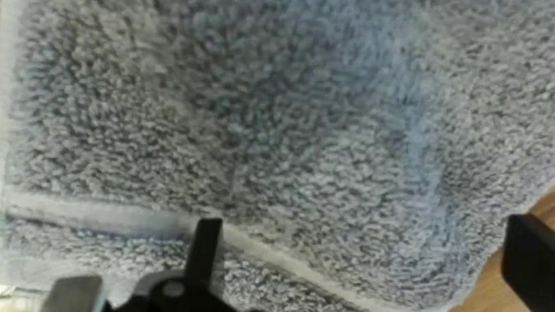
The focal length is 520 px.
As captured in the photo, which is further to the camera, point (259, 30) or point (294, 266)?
point (294, 266)

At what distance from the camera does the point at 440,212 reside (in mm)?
168

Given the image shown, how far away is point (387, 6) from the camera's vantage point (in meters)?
0.14

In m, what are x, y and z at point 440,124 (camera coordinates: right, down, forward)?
(0.049, -0.009, 0.156)

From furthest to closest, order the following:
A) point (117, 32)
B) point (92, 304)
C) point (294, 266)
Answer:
point (294, 266)
point (117, 32)
point (92, 304)

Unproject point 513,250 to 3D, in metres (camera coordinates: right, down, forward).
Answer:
(0.068, 0.028, 0.149)

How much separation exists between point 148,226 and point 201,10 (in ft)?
0.23

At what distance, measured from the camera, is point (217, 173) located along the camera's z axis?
0.16m

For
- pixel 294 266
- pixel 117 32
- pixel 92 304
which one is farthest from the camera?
pixel 294 266

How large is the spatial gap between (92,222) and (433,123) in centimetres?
10.8

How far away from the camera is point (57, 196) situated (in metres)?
0.15

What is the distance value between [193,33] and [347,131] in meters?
0.05

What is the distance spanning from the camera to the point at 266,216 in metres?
0.16

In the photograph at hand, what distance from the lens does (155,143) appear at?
149mm

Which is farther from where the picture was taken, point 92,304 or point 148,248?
point 148,248

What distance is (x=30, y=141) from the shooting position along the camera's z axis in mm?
145

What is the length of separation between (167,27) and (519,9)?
0.09 metres

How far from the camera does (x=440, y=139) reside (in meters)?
0.16

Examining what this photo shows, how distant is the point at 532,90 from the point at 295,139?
2.76 inches

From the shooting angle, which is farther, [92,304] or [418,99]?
[418,99]

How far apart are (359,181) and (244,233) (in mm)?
41

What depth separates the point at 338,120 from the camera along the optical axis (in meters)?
0.15

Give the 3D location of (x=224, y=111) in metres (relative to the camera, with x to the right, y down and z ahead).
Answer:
(-0.015, -0.013, 0.146)
